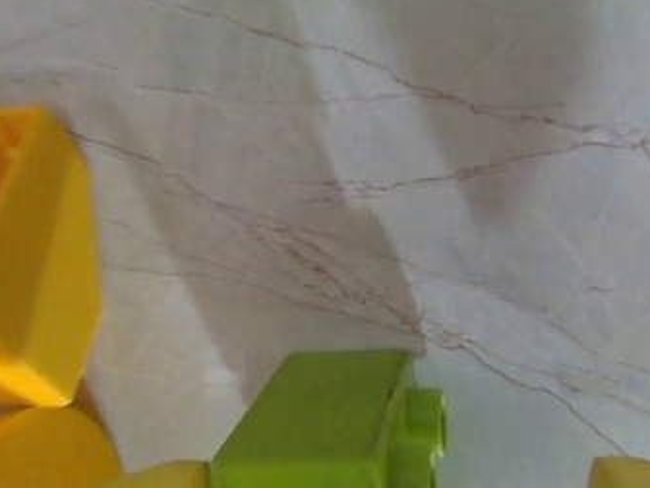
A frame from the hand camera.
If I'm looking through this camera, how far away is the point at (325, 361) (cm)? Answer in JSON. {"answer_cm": 11.1}
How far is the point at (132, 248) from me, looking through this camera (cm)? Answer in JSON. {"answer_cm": 11.7}
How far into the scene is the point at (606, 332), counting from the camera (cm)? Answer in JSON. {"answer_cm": 10.3}
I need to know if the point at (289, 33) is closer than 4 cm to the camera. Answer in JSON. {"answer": false}
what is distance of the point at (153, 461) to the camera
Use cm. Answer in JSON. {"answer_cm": 12.6}
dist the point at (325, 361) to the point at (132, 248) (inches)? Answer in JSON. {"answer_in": 1.3}
